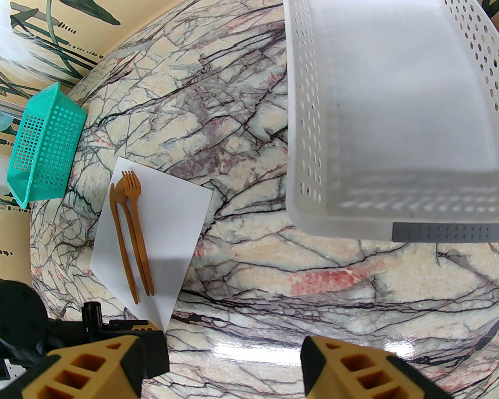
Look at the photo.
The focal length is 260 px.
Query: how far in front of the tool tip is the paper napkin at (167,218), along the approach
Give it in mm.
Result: roughly 212 millimeters
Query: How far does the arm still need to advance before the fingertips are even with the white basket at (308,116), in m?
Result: roughly 0.134 meters
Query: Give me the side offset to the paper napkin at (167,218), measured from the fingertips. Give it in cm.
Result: 7.1 centimeters left
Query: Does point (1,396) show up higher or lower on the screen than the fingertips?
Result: lower
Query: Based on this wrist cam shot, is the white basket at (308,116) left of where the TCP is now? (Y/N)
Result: N
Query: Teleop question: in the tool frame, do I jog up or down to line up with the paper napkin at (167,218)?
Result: down
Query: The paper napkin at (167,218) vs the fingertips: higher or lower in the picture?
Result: higher
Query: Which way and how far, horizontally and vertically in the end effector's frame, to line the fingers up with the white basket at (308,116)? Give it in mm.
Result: 60 millimeters right, then 58 millimeters up
